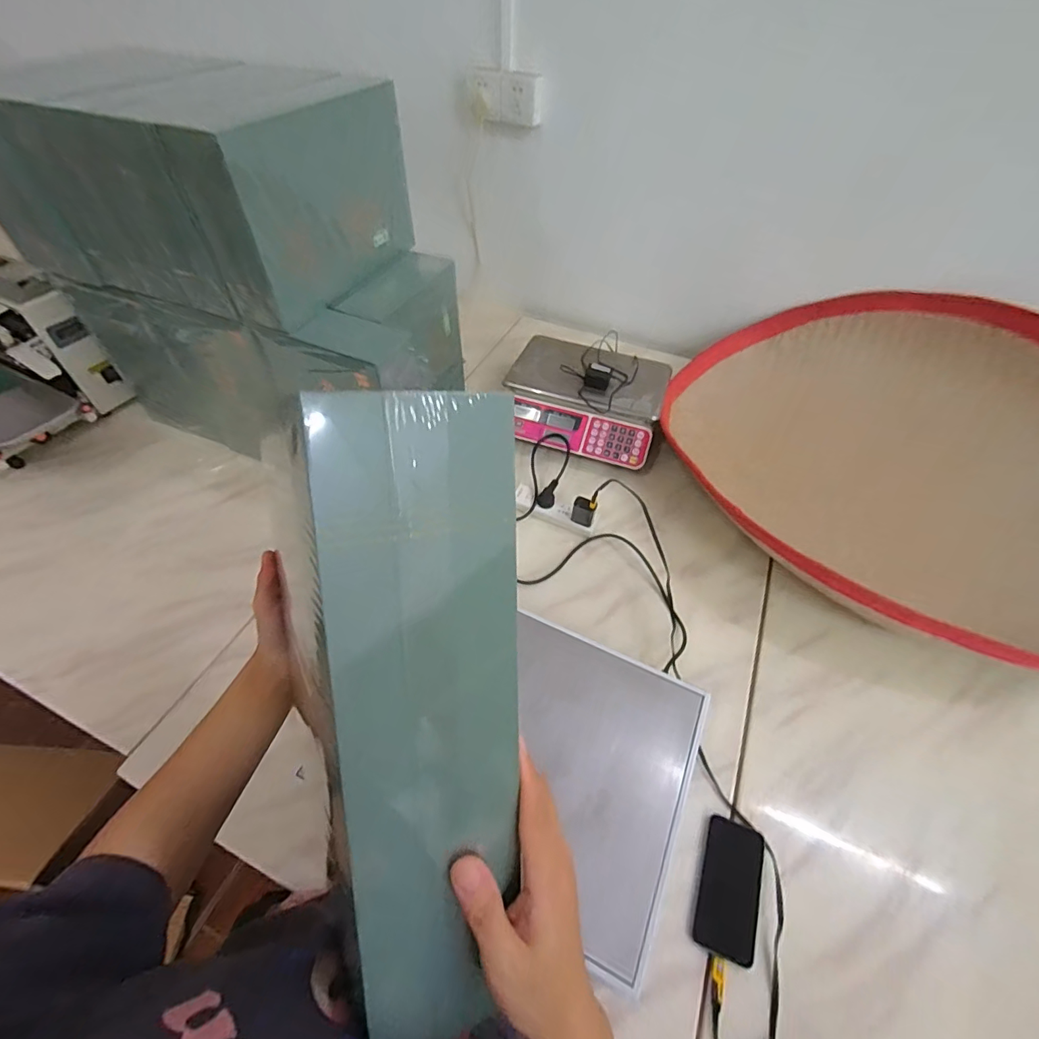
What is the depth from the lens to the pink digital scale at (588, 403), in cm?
108.4
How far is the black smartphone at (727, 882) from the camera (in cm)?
59.7
